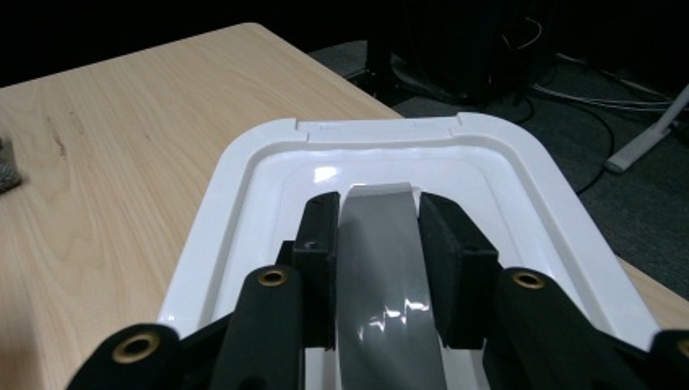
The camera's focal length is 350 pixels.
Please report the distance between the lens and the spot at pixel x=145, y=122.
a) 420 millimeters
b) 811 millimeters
a
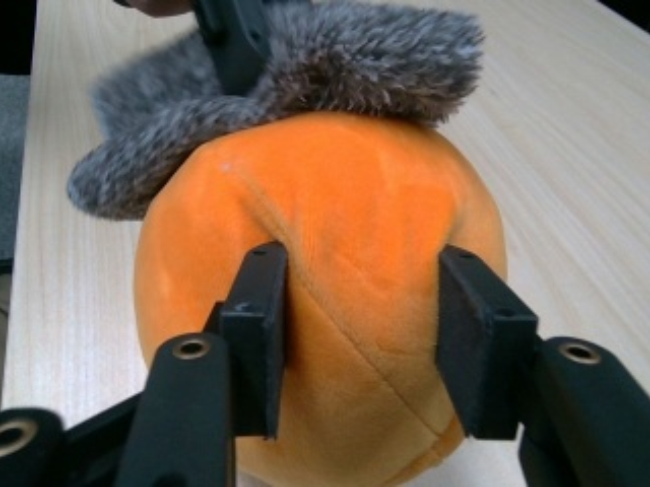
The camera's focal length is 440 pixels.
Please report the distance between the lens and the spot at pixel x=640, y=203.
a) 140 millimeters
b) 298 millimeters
b
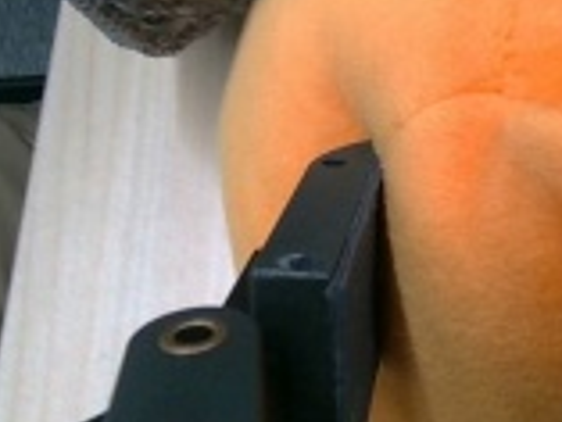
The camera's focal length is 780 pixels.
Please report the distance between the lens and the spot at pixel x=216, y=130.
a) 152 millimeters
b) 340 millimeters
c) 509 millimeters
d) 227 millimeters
d
